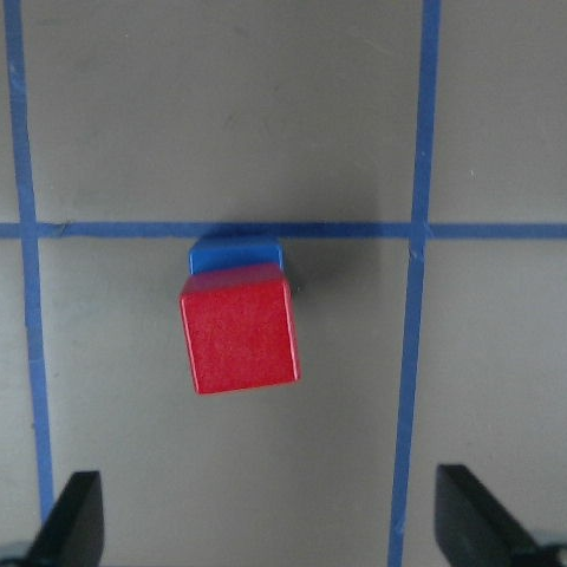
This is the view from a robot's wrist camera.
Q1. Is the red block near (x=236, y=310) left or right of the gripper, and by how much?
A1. Left by 0.6 cm.

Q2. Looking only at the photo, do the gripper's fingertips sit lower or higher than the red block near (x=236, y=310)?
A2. Lower.

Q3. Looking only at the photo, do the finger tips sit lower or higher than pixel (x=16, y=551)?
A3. Higher.

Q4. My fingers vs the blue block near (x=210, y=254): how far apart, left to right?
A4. Left by 1.9 cm.

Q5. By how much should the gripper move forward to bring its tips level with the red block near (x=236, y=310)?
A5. Around 9.5 cm.

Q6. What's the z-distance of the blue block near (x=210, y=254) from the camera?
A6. Around 29.1 cm.

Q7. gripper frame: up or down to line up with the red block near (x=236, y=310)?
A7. Up.

